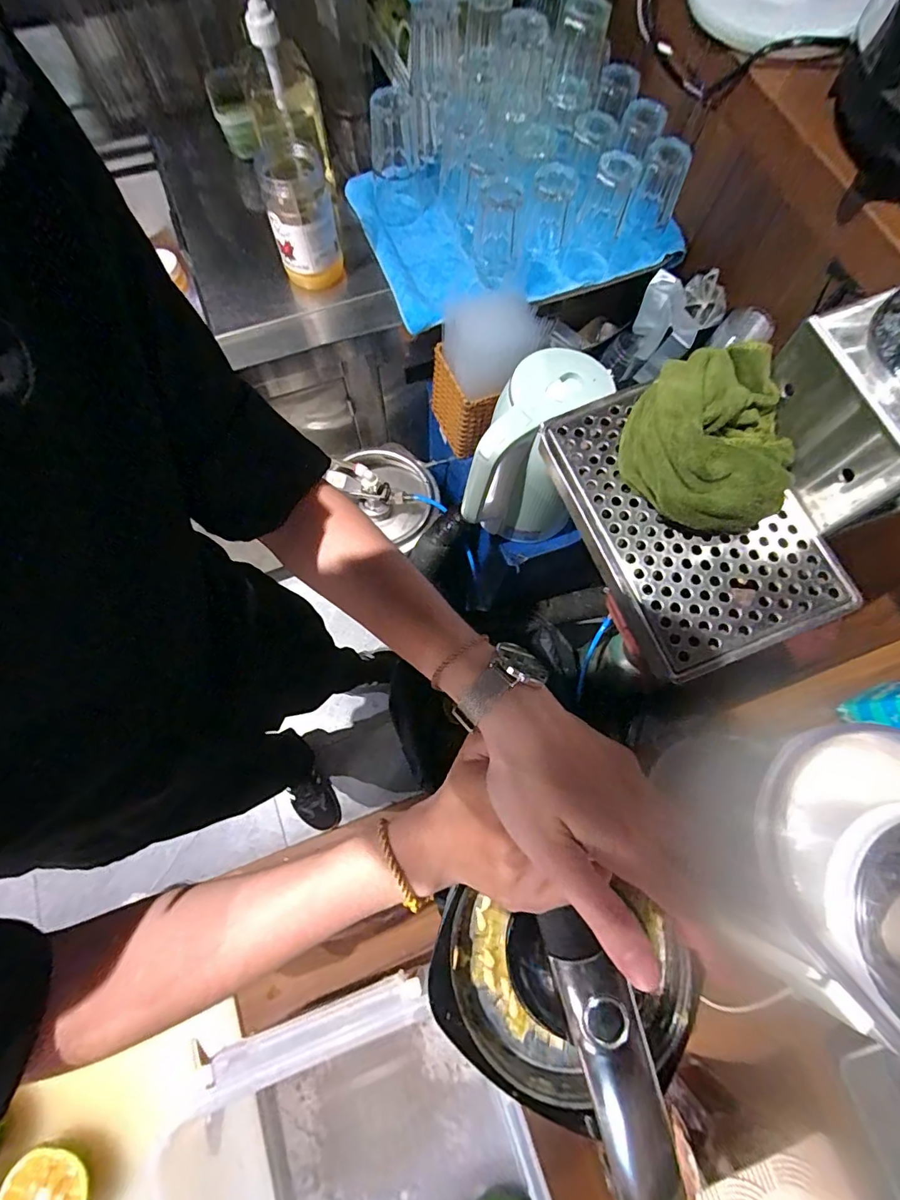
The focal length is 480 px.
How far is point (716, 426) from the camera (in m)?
0.335
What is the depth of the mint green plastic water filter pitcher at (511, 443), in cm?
68.6
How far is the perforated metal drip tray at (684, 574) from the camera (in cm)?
39.1
